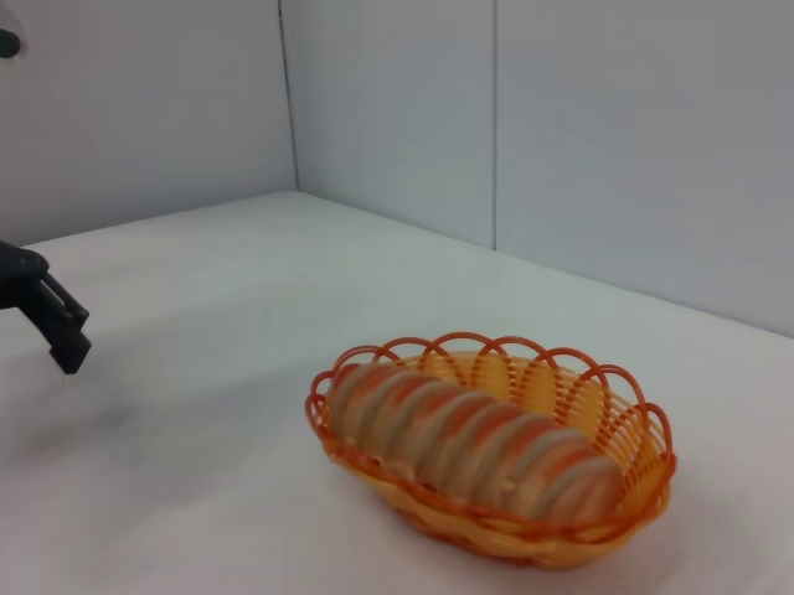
how long the bread at (444, 436) in real life
Answer: 14.7 cm
How wide is the bread at (444, 436), so I know how far to open the claw?
Answer: 5.1 cm
Guess how far the bread at (444, 436) is from the lens.
Answer: 33.0 cm
Straight-line distance, the basket at (629, 433) to the bread at (444, 436)?
Answer: 9.2 cm
